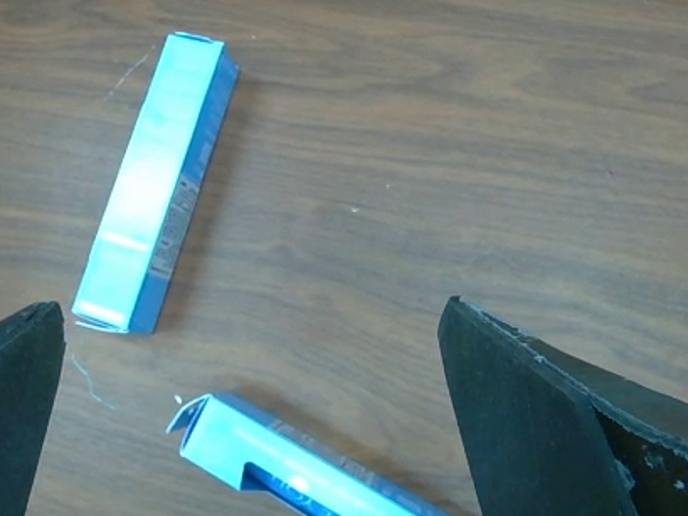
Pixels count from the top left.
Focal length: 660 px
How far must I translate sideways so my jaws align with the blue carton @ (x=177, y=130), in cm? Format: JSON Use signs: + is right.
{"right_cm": -3.9}
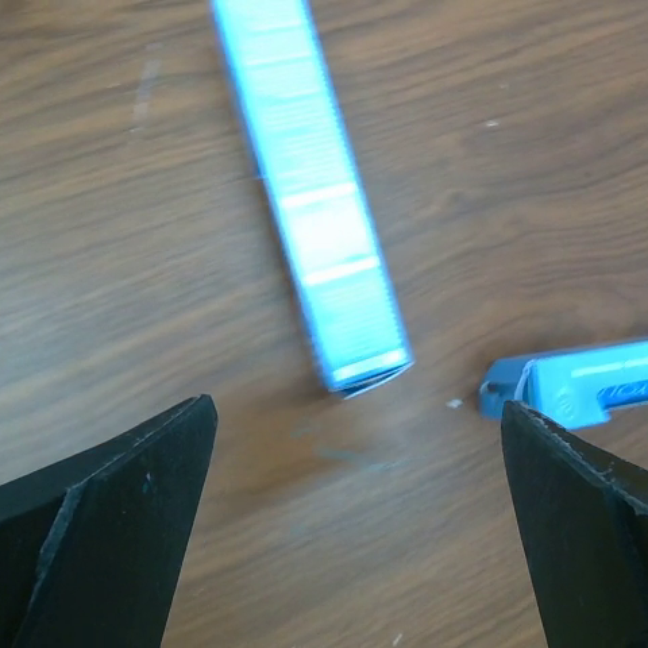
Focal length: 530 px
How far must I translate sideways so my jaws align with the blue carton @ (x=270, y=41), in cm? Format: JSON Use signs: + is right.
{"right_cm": -3.5}
